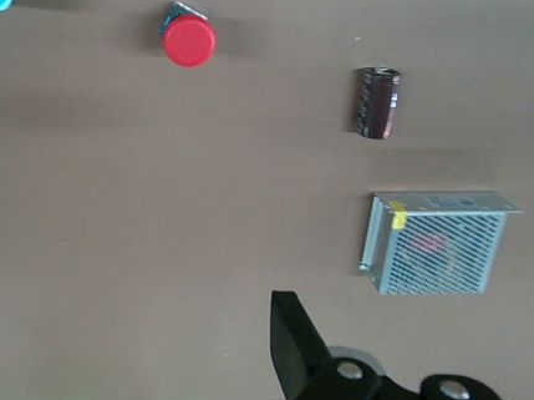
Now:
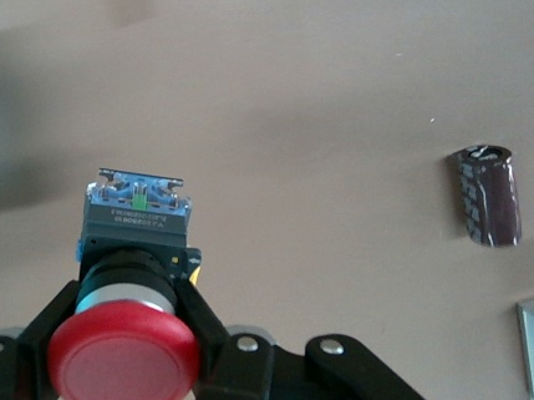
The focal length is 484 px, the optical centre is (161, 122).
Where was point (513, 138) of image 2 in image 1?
[407, 70]
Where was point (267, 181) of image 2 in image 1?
[230, 46]
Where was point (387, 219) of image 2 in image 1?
[304, 102]
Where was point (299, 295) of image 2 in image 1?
[227, 139]
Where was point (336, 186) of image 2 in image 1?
[277, 65]
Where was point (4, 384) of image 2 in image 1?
on the gripper
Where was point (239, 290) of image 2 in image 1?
[186, 122]
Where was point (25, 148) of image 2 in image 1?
out of view
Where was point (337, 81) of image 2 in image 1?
out of view
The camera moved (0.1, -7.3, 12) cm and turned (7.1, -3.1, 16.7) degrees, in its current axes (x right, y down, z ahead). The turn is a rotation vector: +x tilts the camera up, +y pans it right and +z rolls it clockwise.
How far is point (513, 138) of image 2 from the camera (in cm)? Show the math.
In image 1: (407, 70)
Lens distortion: small
Corrected for the turn = (407, 70) rotated by (-7.1, 3.1, -16.7) degrees = (419, 56)
Disparity in x = 419 - 513 = -94 px
Pixels from centre = 419 - 161 = 258 px
Depth = (focal length × move right - pixels from centre × move ahead) / disparity = (484 × 0.1 - 258 × 12) / (-94) = (48.4 - 3096) / (-94) = -3047.6 / (-94) = 32.4 cm
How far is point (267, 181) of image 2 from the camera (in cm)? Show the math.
In image 1: (230, 46)
Lens distortion: small
Corrected for the turn = (230, 46) rotated by (-7.1, 3.1, -16.7) degrees = (239, 85)
Disparity in y = 85 - 181 = -96 px
Pixels from centre = 85 - 122 = -37 px
Depth = (focal length × move down - pixels from centre × move ahead) / disparity = (484 × (-7.3) - (-37) × 12) / (-96) = (-3533.2 - (-444)) / (-96) = -3089.2 / (-96) = 32.2 cm
